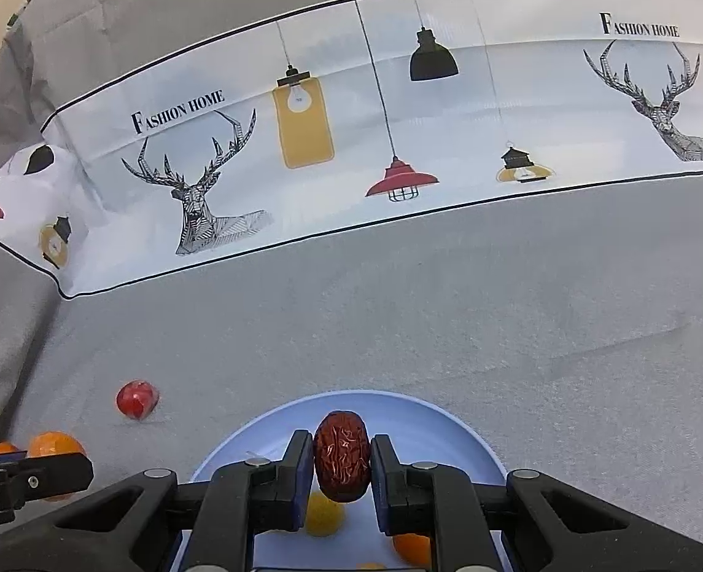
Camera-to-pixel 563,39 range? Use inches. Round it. It's roughly 19 inches from the lens.
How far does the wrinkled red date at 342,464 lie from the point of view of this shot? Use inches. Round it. Depth: 5 inches.
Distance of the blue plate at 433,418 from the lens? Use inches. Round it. 10 inches, roughly.
